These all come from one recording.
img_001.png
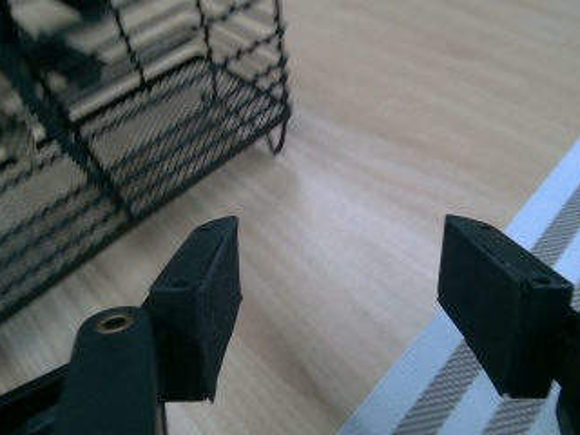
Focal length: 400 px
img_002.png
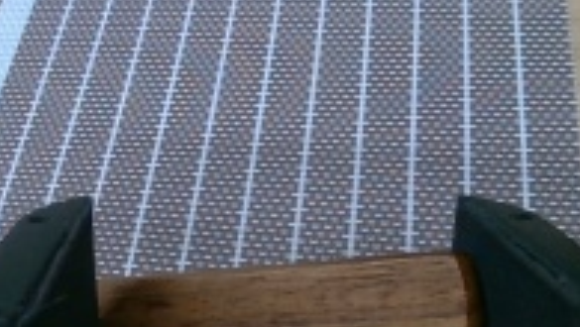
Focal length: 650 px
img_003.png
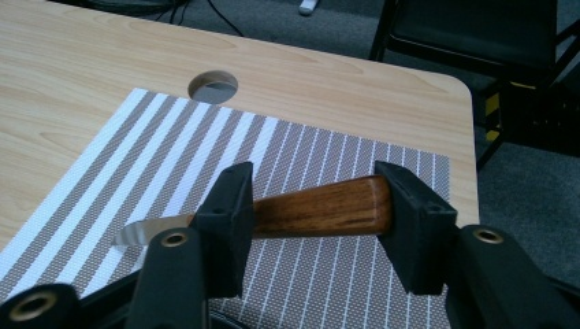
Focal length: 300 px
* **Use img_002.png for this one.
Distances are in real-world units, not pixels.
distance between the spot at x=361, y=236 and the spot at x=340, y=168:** 0.7 in
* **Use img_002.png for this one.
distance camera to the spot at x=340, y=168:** 6.3 in
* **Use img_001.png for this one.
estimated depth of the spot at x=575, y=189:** 7.7 in
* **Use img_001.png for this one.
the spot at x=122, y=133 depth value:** 9.8 in
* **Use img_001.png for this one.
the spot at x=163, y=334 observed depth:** 2.7 in
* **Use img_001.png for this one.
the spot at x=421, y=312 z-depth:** 6.5 in
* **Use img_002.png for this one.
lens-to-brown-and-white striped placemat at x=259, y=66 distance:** 7.0 in
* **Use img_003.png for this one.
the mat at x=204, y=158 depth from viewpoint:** 9.9 in
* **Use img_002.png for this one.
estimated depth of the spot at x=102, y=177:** 6.4 in
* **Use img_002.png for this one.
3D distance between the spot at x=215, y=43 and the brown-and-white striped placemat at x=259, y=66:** 0.6 in
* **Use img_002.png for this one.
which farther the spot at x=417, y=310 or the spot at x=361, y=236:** the spot at x=361, y=236
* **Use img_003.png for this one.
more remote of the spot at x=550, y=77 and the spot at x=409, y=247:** the spot at x=550, y=77
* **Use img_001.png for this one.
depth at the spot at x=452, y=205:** 7.7 in
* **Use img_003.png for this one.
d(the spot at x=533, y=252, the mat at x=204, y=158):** 41.2 in
